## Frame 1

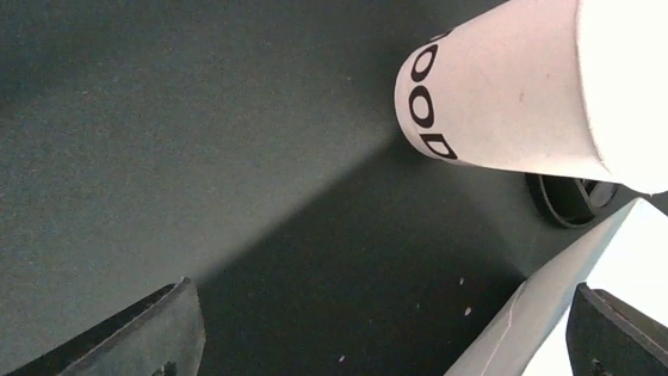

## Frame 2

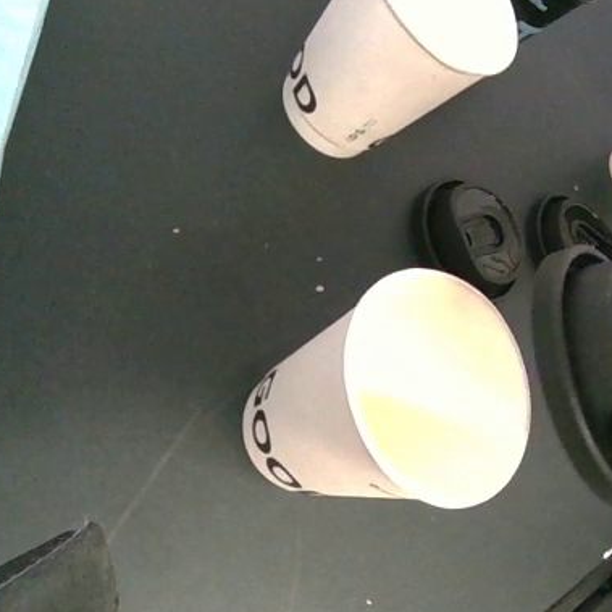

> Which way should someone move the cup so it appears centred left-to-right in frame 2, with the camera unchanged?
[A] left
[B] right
A
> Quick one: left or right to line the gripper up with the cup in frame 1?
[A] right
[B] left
A
